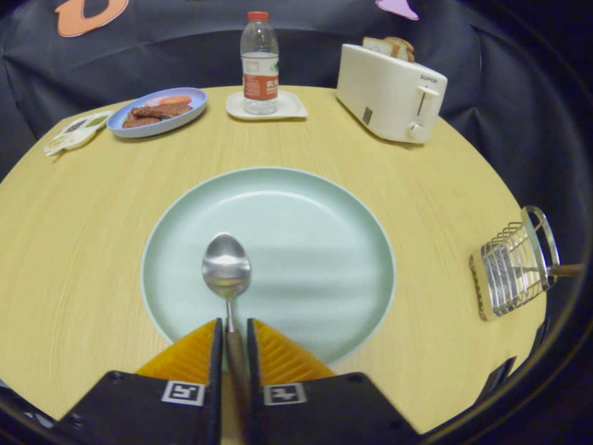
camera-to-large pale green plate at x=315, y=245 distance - 21.0 centimeters
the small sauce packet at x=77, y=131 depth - 29.4 centimeters
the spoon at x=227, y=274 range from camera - 16.9 centimeters
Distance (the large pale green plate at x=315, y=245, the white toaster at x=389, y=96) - 28.8 centimeters
